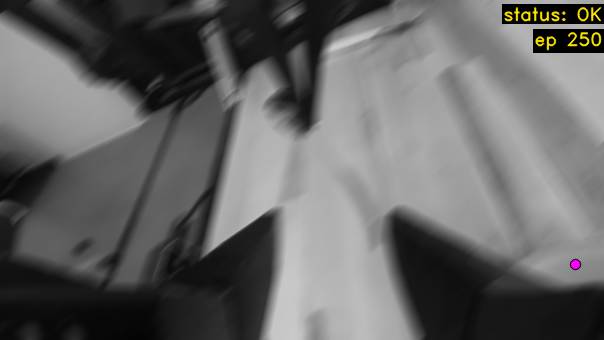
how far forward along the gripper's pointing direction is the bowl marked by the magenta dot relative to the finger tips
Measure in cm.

6.5

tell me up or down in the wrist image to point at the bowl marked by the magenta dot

down

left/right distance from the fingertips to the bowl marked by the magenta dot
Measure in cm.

16.1 to the right

